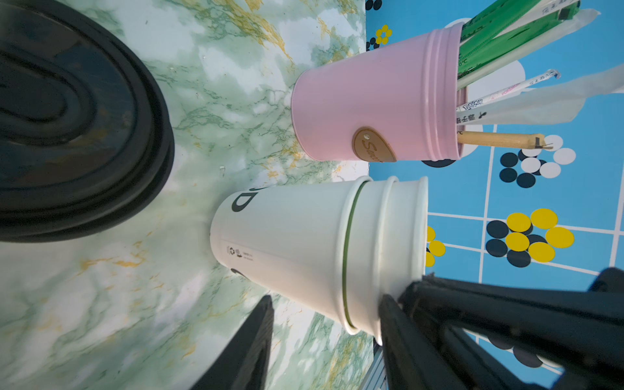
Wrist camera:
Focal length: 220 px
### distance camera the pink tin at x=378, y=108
18.1 cm from the camera.

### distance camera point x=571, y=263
30.5 cm from the camera.

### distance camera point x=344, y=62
21.4 cm from the camera.

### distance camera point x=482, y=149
35.1 cm from the camera.

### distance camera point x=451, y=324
7.8 cm from the camera.

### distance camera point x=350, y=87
19.5 cm from the camera.

